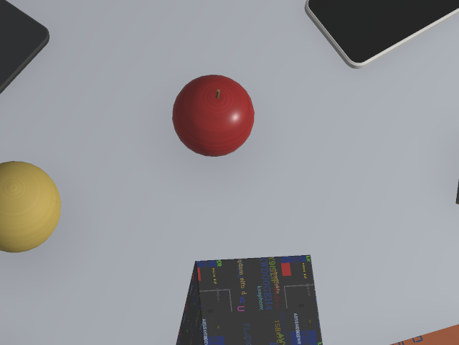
By my estimate, the ball located at (26,206) is 87.2 cm from the camera.
distance from the spot at pixel (174,142) to the ball located at (26,206) is roughly 15.2 cm
The depth of the spot at pixel (174,142) is 97.7 cm.
In camera coordinates, the spot at pixel (188,95) has a depth of 93.7 cm.
distance from the spot at pixel (447,16) to the spot at pixel (41,176) is roughly 38.3 cm
